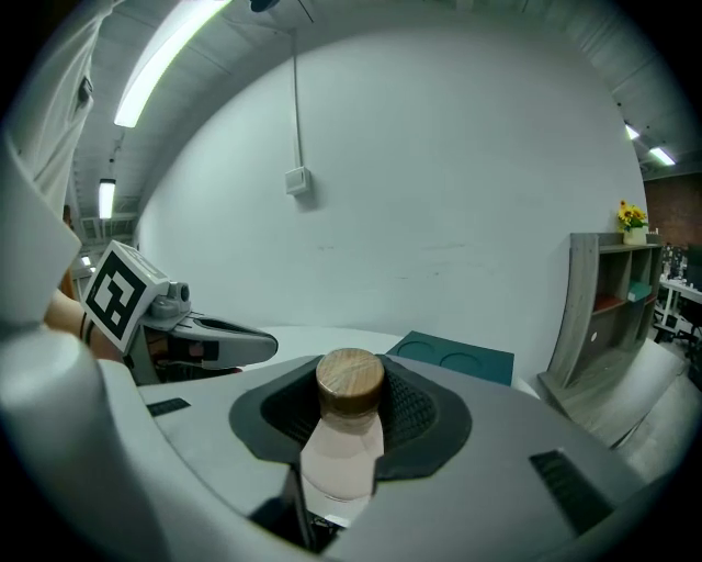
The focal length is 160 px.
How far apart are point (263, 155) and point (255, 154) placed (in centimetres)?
6.5

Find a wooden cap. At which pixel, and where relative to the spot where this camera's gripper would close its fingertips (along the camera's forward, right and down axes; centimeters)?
[351,380], offset (-3.1, 0.7, -0.1)

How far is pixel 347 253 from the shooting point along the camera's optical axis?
1.901 ft

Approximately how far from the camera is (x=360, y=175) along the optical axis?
0.512 m

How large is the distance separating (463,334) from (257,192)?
3.346 ft

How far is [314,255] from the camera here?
61.6 cm

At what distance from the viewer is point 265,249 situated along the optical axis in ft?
2.223

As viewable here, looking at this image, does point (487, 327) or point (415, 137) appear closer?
point (415, 137)

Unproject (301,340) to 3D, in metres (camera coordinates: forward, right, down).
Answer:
(0.575, -0.188, 0.232)

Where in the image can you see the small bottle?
(341, 446)

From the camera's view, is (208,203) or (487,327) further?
(208,203)

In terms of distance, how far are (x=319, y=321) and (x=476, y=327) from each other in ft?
1.976

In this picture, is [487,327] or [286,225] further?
[286,225]

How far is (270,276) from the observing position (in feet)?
2.287

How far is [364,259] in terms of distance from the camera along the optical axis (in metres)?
0.566

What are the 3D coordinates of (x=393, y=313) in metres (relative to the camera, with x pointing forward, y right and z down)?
(0.573, 0.147, 0.126)

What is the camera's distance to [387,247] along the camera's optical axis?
537 mm

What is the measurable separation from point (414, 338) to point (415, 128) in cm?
65.1

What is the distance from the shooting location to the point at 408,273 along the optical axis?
0.534 meters
